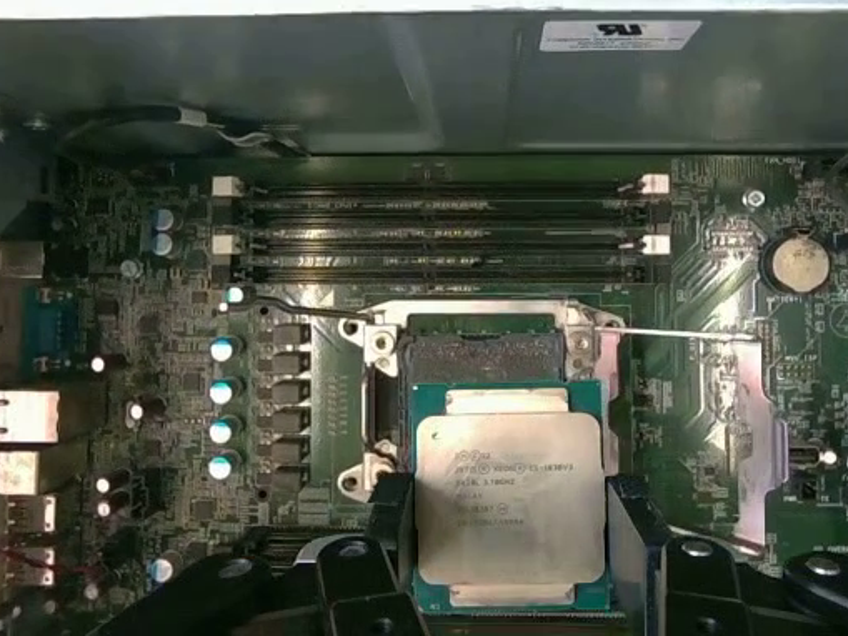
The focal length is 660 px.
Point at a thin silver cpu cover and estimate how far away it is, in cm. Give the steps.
Pixel: (510, 485)
Edges: (509, 415), (511, 583)
Size in the image = √((511 − 509)² + (583 − 415)²) = 168 px
Physical size ≈ 3.8 cm
Distance = focal length × physical size ÷ size in the image = 660 × 3.8 ÷ 168 = 14.9 cm
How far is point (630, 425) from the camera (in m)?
0.236
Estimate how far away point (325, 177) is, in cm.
24.3
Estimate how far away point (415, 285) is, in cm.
24.0
